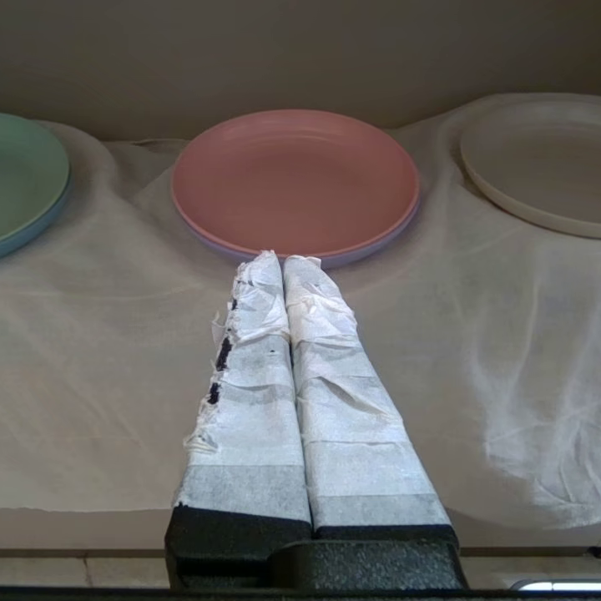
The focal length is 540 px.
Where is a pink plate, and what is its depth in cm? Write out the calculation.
Position in the image: (292, 178)
Edges: (174, 171), (417, 197)
Size in pixels = √((417 − 174)² + (197 − 171)²) = 244 px
Actual size ≈ 19.9 cm
Depth = focal length × actual size ÷ size in pixels = 540 × 19.9 ÷ 244 = 44.0 cm
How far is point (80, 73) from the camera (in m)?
0.624
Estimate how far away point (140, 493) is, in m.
0.546
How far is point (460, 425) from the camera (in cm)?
41.3
